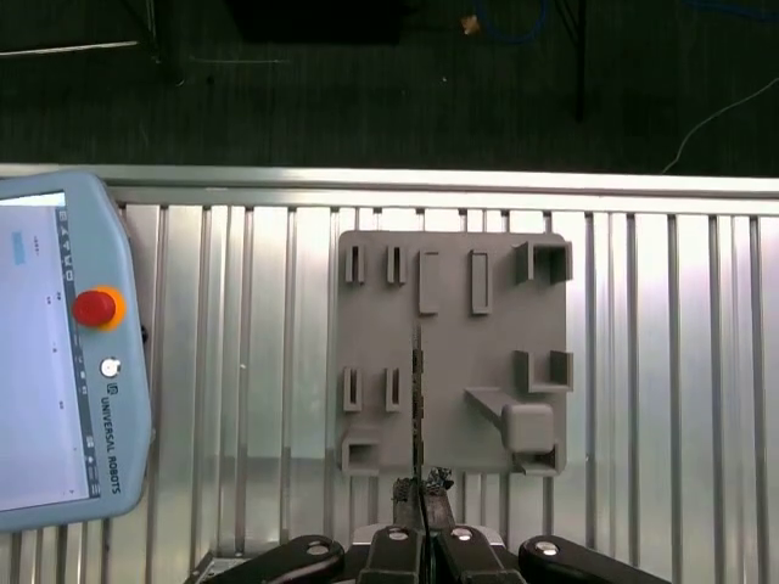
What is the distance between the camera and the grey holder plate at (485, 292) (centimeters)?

42.9 cm

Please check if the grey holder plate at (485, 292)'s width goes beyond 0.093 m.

yes

